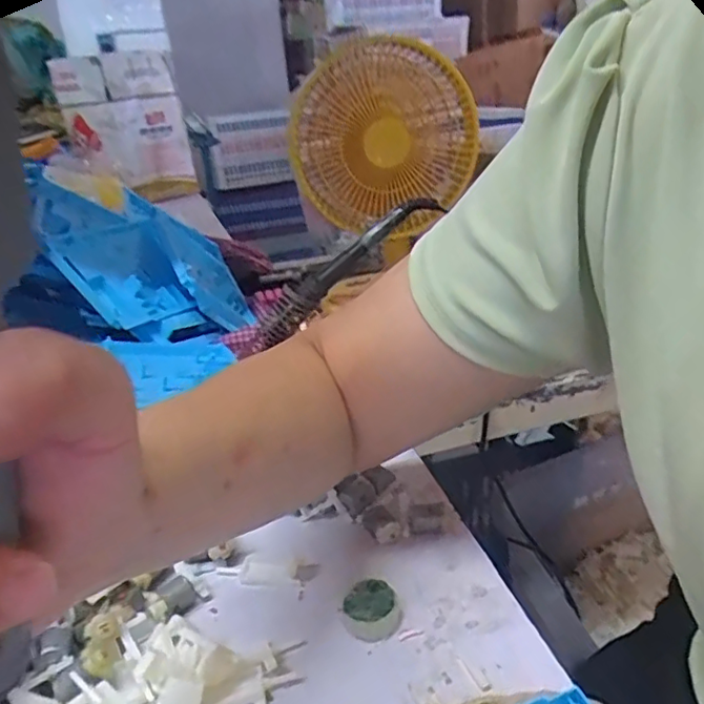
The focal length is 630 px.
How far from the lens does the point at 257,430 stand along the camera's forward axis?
27.5 cm

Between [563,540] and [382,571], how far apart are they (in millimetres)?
684

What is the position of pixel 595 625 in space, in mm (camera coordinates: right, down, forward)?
(365, 410, 937)

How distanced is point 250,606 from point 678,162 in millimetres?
334

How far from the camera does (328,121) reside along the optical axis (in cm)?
70.4

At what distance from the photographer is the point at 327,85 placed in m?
0.699

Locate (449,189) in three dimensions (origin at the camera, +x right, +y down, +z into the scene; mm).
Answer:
(118, -197, 758)

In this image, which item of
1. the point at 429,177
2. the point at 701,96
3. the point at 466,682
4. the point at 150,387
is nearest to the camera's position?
the point at 701,96

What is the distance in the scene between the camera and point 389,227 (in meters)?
0.556

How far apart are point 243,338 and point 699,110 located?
1.849ft

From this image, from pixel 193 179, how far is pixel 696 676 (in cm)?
216.1

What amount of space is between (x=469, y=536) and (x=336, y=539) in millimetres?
92

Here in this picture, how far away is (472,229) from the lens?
309 millimetres

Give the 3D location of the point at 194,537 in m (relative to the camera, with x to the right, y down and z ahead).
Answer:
(-0.062, 0.074, 0.248)

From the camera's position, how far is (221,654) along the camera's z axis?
1.073ft

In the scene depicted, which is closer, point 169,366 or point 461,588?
point 461,588

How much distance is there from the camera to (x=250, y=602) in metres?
0.395

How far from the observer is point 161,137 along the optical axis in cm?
206.4

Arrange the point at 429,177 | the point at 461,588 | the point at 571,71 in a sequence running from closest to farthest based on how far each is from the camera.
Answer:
the point at 571,71, the point at 461,588, the point at 429,177

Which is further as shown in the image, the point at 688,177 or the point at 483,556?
the point at 483,556

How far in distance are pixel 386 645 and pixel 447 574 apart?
6.4 cm

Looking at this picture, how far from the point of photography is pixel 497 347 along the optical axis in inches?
11.81

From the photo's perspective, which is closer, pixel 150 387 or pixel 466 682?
pixel 466 682
